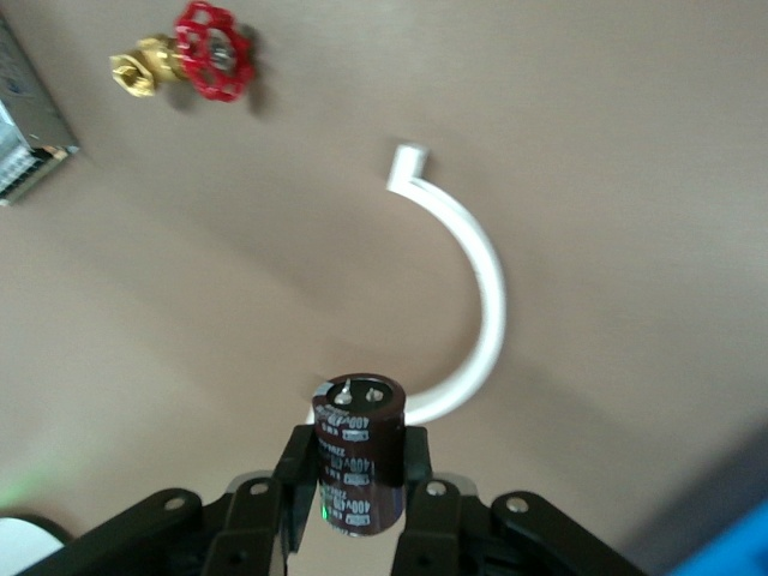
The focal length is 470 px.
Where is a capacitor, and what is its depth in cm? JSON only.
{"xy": [359, 454], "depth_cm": 13.9}
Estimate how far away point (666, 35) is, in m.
0.22
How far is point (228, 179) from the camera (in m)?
0.31
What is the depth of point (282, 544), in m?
0.11
